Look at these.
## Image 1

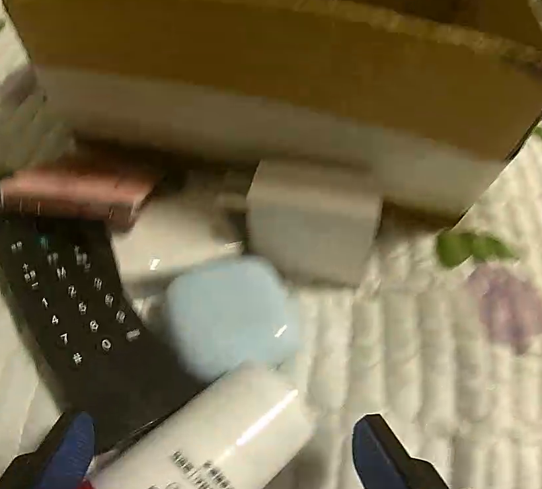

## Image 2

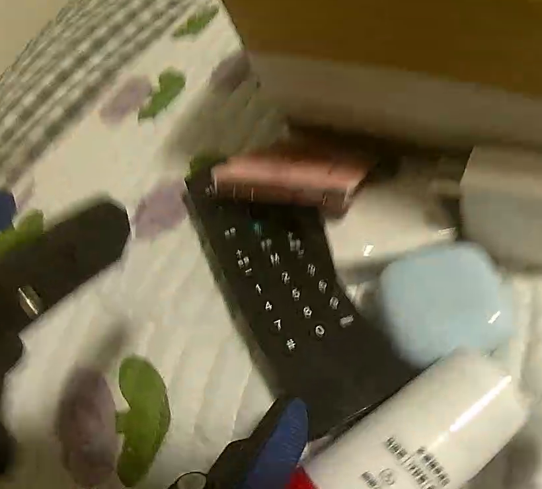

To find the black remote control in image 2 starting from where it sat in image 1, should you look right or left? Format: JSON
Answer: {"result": "right"}
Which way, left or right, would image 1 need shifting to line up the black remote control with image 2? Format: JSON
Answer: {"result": "right"}
